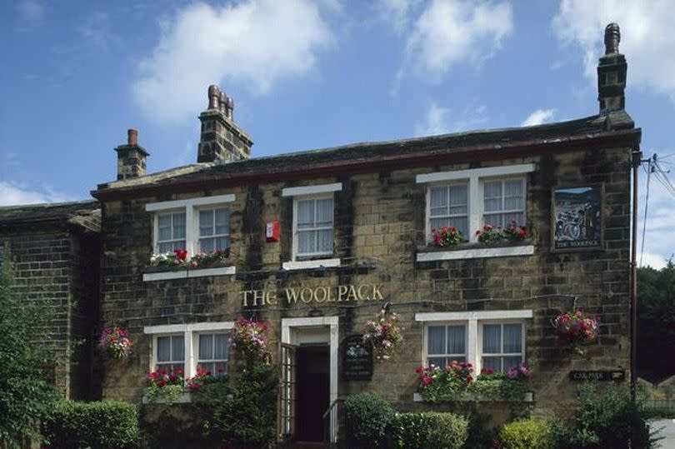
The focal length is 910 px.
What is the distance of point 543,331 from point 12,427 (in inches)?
407

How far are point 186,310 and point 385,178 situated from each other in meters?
5.26

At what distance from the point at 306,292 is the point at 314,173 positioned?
249 cm

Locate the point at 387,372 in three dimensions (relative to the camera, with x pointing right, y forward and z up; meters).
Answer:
(0.98, 17.78, -2.89)

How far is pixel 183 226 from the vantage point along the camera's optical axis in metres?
20.4

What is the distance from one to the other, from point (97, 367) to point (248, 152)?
7.77 m

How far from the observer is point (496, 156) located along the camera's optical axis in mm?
17531

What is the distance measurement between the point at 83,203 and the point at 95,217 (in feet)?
8.05

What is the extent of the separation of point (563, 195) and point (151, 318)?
933cm

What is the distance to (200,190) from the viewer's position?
20.2 metres

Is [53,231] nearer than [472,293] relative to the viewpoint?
No

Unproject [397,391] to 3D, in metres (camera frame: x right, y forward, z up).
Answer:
(1.17, 17.62, -3.23)

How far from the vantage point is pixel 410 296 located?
58.7ft

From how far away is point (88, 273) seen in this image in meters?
21.6

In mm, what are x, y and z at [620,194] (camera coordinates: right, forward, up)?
(5126, 16547, 544)

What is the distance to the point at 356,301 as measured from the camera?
60.1 feet

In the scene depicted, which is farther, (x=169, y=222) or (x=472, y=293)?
(x=169, y=222)

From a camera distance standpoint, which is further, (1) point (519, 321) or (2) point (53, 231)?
(2) point (53, 231)

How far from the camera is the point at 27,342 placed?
18.3 meters

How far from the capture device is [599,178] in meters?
16.8

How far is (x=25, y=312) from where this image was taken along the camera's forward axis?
60.1 feet
